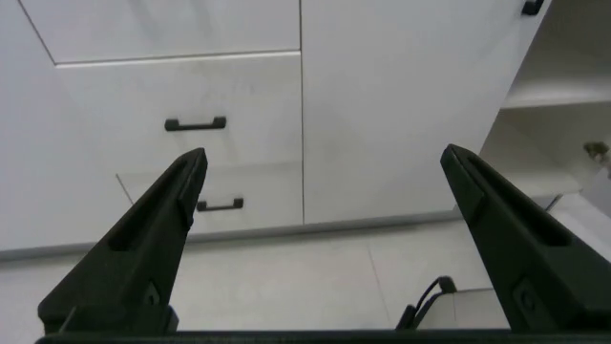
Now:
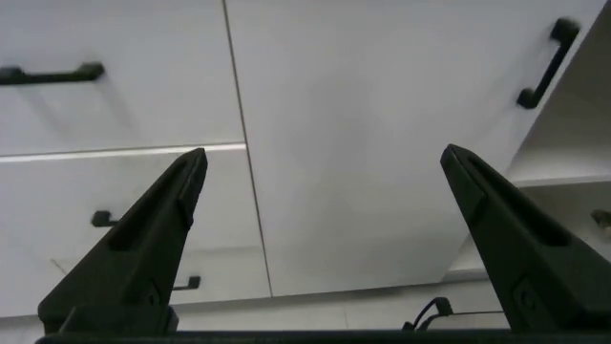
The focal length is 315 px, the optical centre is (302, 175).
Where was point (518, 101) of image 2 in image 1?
[523, 11]
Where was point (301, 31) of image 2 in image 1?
out of view
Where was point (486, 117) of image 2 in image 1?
[494, 29]
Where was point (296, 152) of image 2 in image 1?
[340, 61]
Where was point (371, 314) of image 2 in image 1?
[391, 246]
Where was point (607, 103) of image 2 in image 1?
[592, 48]
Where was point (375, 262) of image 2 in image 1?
[397, 185]
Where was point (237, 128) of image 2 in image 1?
[295, 37]
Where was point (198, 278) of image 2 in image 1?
[241, 200]
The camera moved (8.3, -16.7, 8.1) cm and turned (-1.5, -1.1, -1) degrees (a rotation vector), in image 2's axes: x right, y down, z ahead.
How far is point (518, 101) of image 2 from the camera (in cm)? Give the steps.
Match in image 1: (523, 11)
Lens distortion: small
Corrected for the turn = (523, 11) rotated by (1.5, 1.1, 1) degrees = (538, 2)
Parallax in y = 2 - 101 = -99 px
Pixels from centre = 2 - 175 = -173 px
Depth = (focal length * move down - pixels from centre * move ahead) / parallax = (315 * (-16.7) - (-173) * 8.1) / (-99) = (-5260.5 - (-1401.3)) / (-99) = -3859.2 / (-99) = 39.0 cm
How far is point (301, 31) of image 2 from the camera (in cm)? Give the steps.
Match in image 1: out of view, so can't triangulate
Depth by eye ≈ 32.0 cm
